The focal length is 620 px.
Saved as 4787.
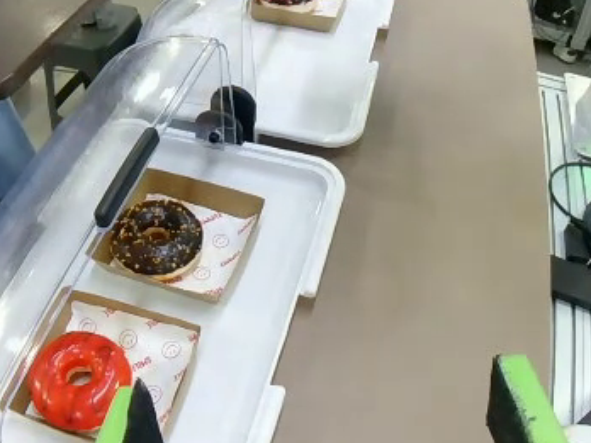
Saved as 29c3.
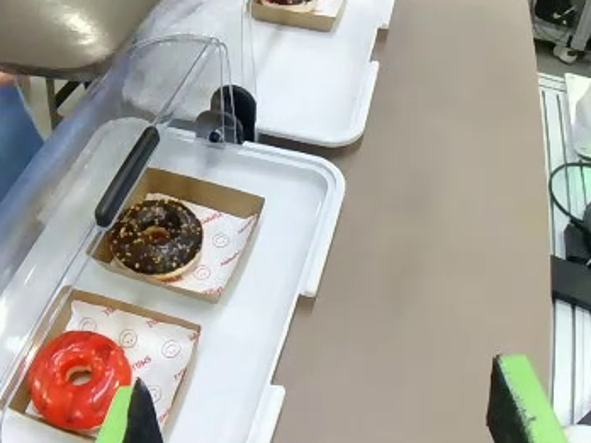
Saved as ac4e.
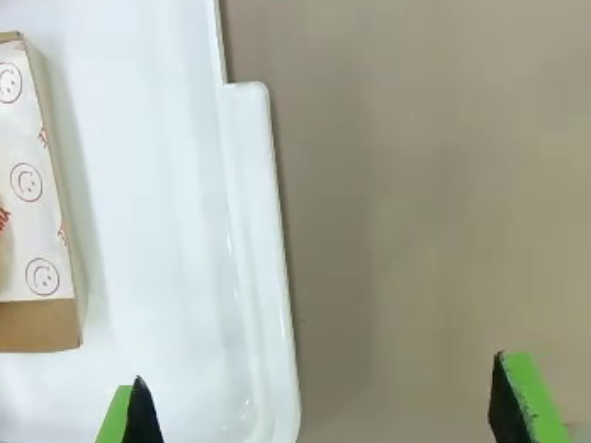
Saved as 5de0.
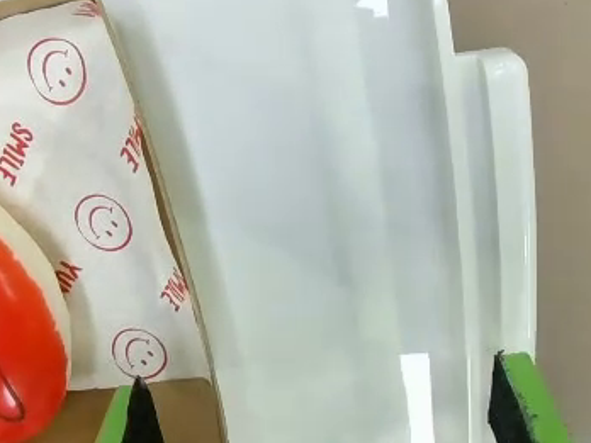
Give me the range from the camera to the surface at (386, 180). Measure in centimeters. 15.6 cm
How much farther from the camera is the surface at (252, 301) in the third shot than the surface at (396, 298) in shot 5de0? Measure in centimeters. 7.2 cm
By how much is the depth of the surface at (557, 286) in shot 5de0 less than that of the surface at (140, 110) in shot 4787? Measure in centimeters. 30.9 cm
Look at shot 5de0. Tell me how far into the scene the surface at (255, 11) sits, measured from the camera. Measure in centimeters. 14.2 cm
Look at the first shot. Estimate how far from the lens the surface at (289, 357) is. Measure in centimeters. 56.1 cm
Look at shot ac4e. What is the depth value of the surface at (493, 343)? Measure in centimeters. 26.6 cm
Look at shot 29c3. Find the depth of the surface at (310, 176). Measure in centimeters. 68.5 cm
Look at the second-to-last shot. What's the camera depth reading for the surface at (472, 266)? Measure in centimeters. 25.6 cm
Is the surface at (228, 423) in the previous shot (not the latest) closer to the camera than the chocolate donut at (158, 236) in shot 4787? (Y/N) Y
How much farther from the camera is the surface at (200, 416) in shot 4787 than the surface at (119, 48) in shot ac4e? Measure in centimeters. 27.8 cm
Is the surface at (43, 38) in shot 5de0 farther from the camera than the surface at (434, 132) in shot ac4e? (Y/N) N
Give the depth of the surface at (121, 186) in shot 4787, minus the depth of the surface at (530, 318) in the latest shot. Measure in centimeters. 26.3 cm
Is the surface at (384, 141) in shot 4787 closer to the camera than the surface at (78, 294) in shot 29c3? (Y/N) N
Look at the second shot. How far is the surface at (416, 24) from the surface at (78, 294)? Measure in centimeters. 66.4 cm
